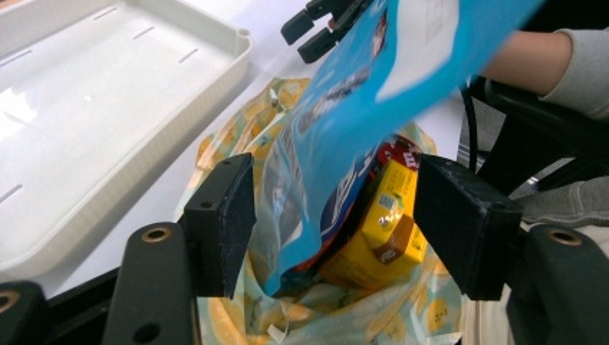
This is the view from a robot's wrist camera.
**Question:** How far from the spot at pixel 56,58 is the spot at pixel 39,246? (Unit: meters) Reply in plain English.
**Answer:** The Euclidean distance from the spot at pixel 39,246 to the spot at pixel 56,58 measures 0.229 meters.

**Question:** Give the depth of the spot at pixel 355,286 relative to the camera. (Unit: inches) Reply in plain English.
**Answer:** The camera is separated from the spot at pixel 355,286 by 9.0 inches.

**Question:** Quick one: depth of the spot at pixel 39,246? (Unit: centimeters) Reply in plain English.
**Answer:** The spot at pixel 39,246 lies at roughly 19.4 centimeters from the camera.

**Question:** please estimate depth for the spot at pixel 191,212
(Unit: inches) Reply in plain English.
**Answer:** The spot at pixel 191,212 is at a depth of 2.9 inches.

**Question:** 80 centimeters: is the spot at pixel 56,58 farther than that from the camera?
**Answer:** no

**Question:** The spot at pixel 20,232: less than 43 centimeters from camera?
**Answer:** yes

